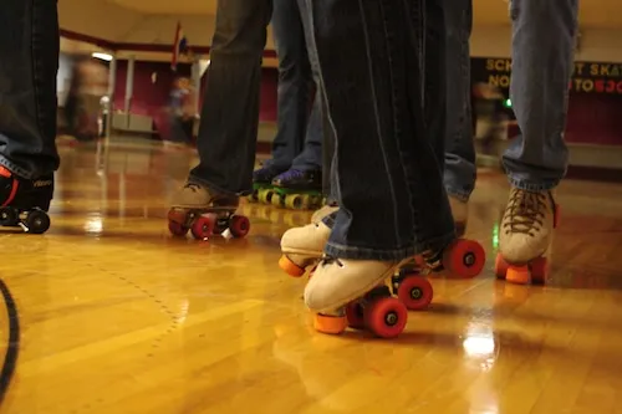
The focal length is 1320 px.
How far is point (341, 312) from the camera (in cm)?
182.0
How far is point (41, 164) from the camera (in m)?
2.608
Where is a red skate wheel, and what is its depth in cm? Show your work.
Location: (386, 317)
Endpoints: (365, 317), (407, 317)
Apparent size = 407 − 365 = 42 px
Real size ≈ 5.8 cm
Depth = focal length × real size ÷ apparent size = 1320 × 5.8 ÷ 42 = 182.3 cm
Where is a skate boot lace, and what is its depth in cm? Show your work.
Location: (525, 211)
Endpoints: (513, 233), (535, 193)
Apparent size = √((535 − 513)² + (233 − 193)²) = 46 px
Real size ≈ 8.1 cm
Depth = focal length × real size ÷ apparent size = 1320 × 8.1 ÷ 46 = 232.4 cm
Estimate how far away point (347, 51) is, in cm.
179.3
